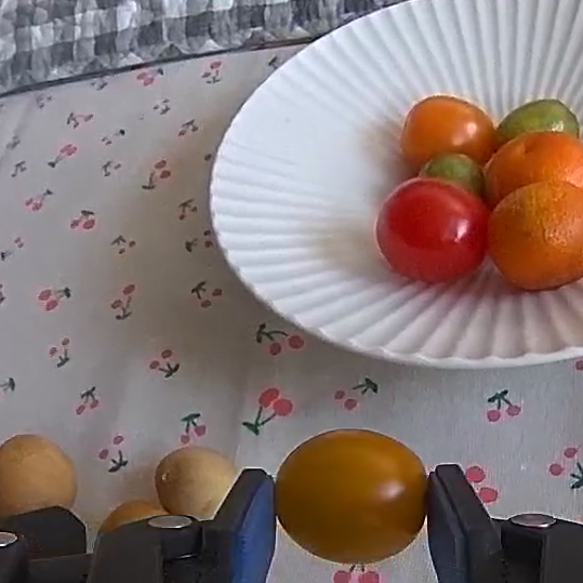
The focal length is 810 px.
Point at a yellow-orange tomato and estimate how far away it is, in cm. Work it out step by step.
Location: (350, 493)
Opposite edges: (350, 429), (350, 565)
Span in pixels = 565 − 429 = 136 px
True span ≈ 2.4 cm
Depth = focal length × true span ÷ span in pixels = 810 × 2.4 ÷ 136 = 14.3 cm
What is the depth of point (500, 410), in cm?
25.8
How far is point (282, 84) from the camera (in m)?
0.340
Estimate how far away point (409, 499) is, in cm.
13.4
